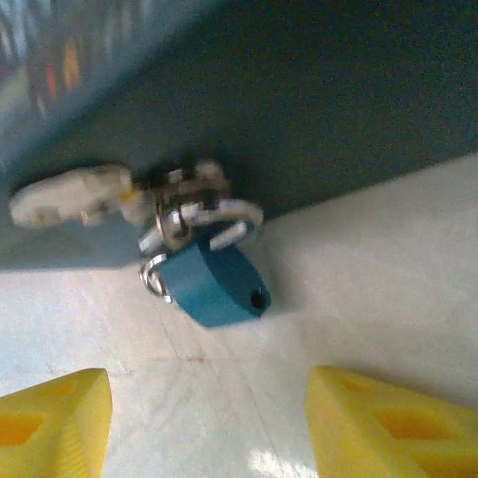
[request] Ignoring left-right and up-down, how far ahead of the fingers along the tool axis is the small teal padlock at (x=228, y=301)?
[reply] The small teal padlock at (x=228, y=301) is 7 mm ahead.
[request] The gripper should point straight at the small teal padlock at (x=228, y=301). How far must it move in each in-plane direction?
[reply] Roughly 5 mm right and 20 mm up.
